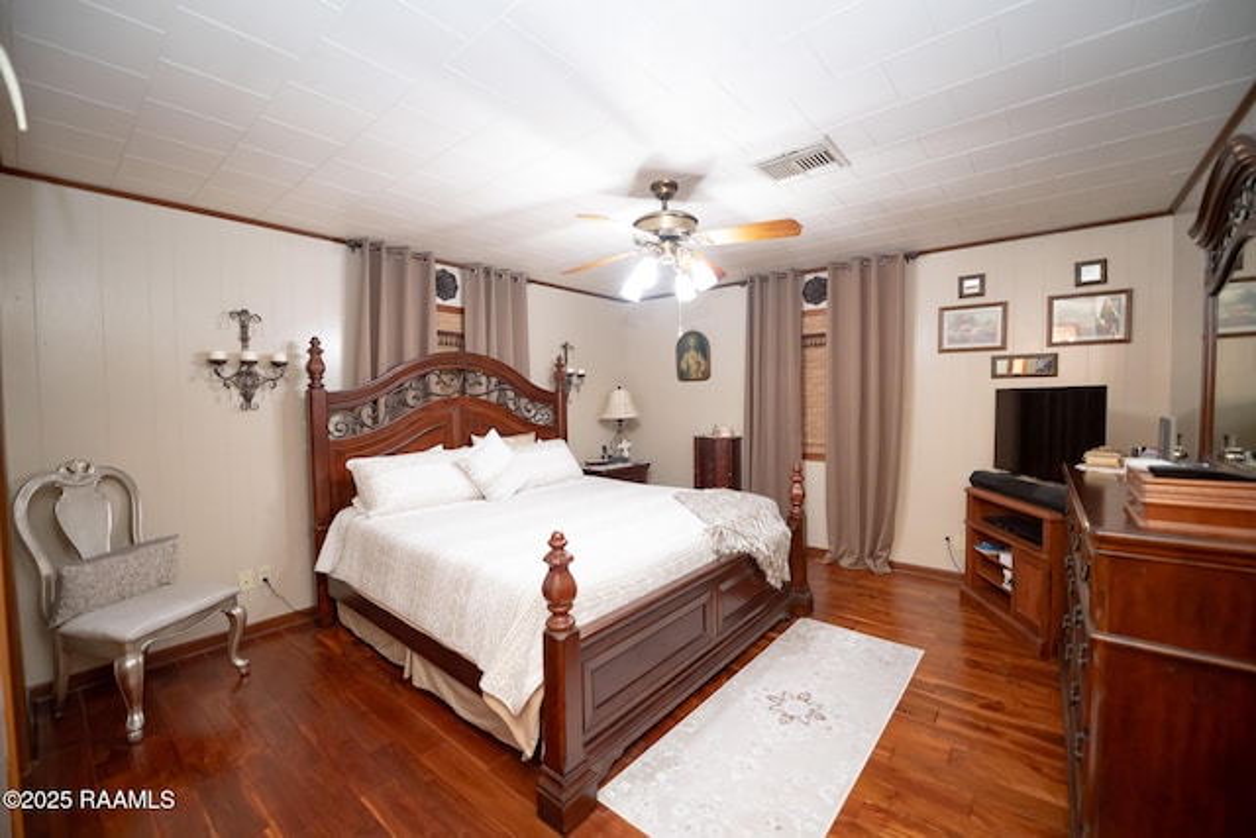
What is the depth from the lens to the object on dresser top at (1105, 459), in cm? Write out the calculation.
Edge pixels: (1082, 456), (1124, 459)
Physical size across the line of sight ≈ 21.7 cm
Size in the image = √((1124 − 1082)² + (459 − 456)²) = 42 px
Focal length ≈ 500 px
Depth = focal length × physical size ÷ size in the image = 500 × 21.7 ÷ 42 = 258.3 cm
